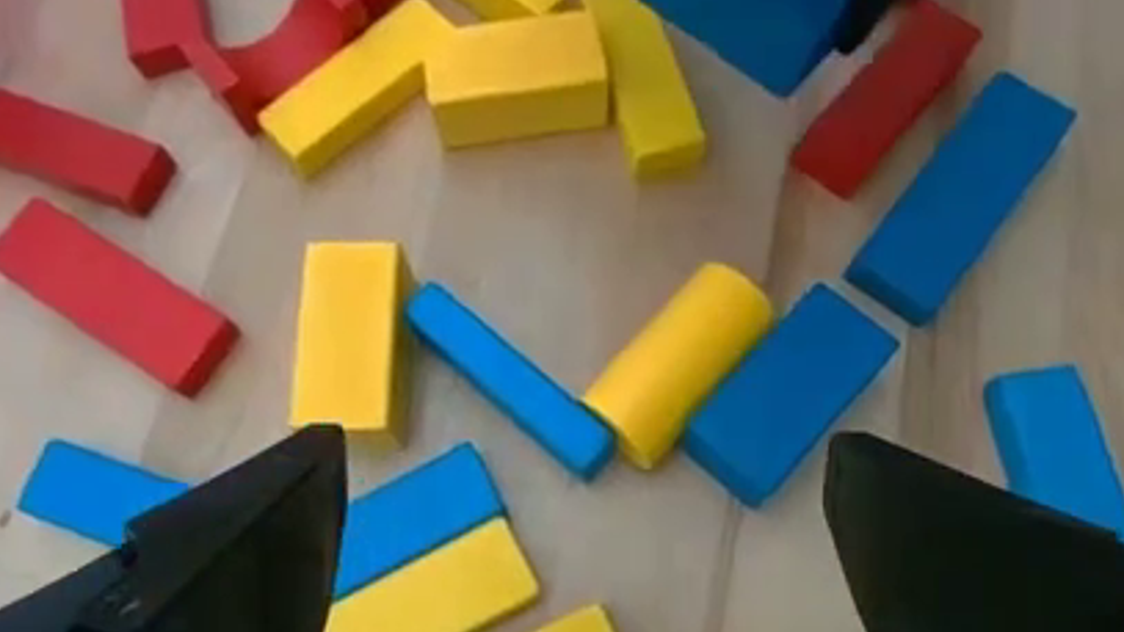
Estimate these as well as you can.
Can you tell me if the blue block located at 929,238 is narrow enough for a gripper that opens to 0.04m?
yes
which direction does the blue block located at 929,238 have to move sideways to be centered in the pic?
left
